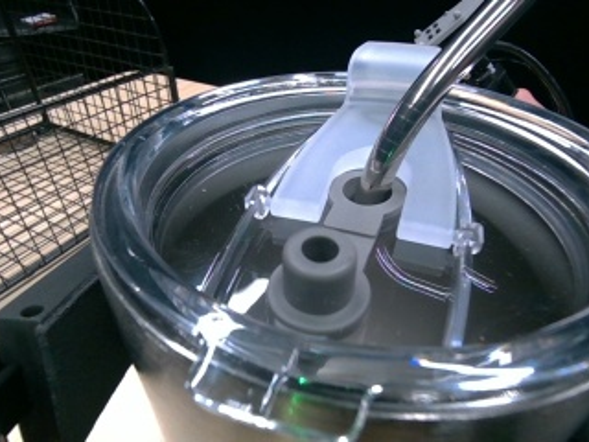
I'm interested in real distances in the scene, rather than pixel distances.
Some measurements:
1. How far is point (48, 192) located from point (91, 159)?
About 61 millimetres
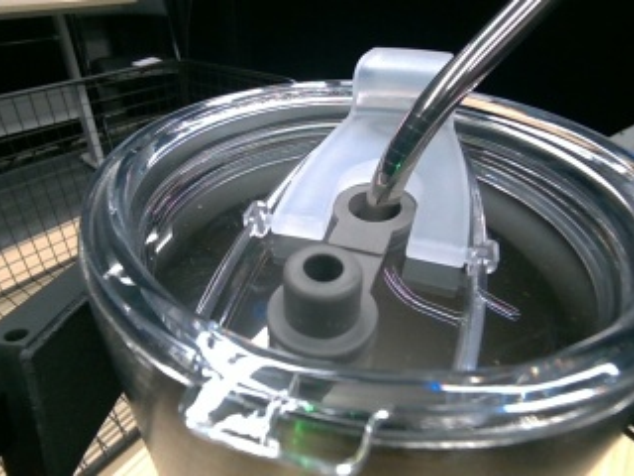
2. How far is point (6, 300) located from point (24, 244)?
About 90 millimetres
